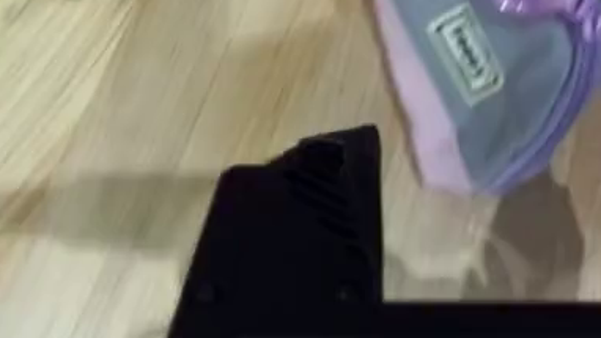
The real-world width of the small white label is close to 2.1 centimeters.
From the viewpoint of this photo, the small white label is 24.6 centimeters away.
